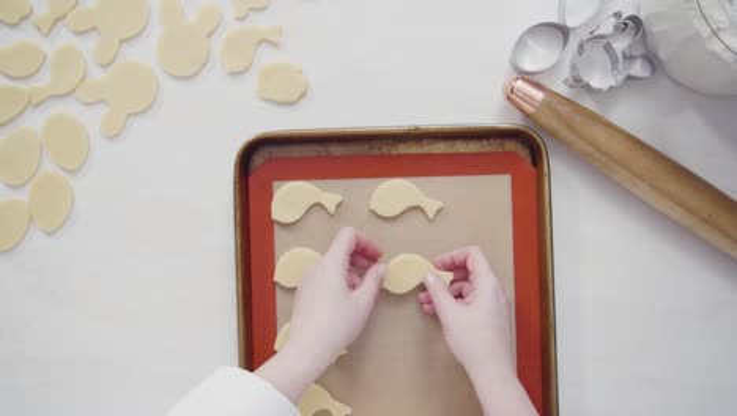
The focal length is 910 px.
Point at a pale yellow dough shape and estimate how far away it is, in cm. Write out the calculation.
Position in the image: (122, 93)
Opposite edges: (85, 103), (155, 73)
Span in pixels = sqrt((155 - 85)**2 + (103 - 73)**2) = 76 px
Actual span ~ 7.8 cm
Distance = focal length * actual span / span in pixels = 910 * 7.8 / 76 = 93.4 cm
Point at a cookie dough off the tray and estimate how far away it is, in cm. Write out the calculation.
Position in the image: (402, 199)
Opposite edges: (372, 196), (441, 204)
Span in pixels = sqrt((441 - 372)**2 + (204 - 196)**2) = 69 px
Actual span ~ 7.0 cm
Distance = focal length * actual span / span in pixels = 910 * 7.0 / 69 = 92.3 cm
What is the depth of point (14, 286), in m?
0.962
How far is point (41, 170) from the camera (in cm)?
95.8
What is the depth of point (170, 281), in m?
0.945
